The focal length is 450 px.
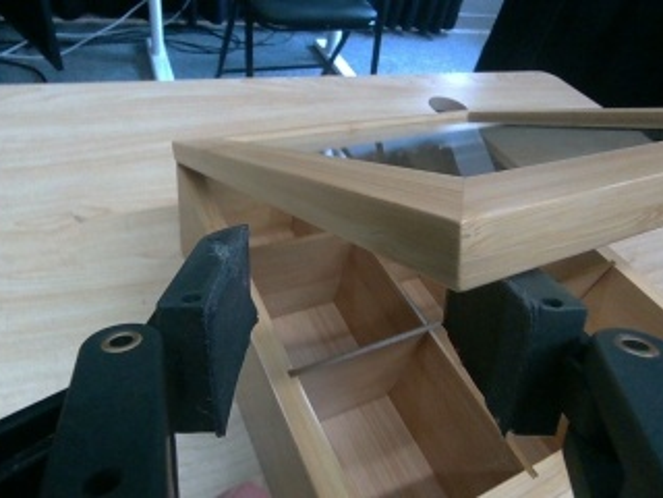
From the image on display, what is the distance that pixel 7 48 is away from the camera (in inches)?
60.64

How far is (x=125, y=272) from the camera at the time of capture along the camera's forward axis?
287 millimetres

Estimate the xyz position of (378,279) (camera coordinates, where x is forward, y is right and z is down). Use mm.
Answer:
(242, 24, 16)

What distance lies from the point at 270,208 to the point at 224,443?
150 mm

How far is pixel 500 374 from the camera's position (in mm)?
82

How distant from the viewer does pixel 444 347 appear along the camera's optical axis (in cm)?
20.3

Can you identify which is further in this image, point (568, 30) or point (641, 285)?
point (568, 30)

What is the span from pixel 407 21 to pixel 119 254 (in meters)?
2.39

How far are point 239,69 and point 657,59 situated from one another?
128.4cm

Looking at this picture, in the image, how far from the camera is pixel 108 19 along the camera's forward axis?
1.80 meters

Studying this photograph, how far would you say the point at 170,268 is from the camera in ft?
0.97

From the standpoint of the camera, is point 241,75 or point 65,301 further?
point 241,75

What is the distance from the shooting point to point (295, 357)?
0.865 feet

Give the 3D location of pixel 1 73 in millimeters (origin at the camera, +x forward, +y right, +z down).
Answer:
(1436, -1104, -585)

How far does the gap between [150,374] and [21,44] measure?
201.9cm

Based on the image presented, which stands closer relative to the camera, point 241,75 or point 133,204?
point 133,204

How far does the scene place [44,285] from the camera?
26.9 centimetres
